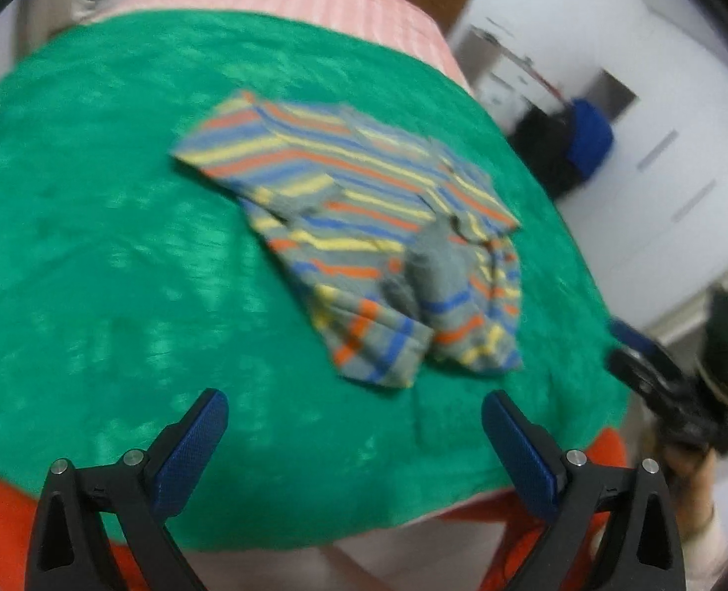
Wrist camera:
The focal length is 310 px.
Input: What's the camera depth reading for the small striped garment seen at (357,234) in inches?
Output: 10.4 inches, roughly.
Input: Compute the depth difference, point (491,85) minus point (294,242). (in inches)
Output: Roughly 42.9 inches farther from the camera.
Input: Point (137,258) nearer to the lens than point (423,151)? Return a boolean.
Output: True
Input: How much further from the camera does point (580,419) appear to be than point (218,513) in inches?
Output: Approximately 6.8 inches.
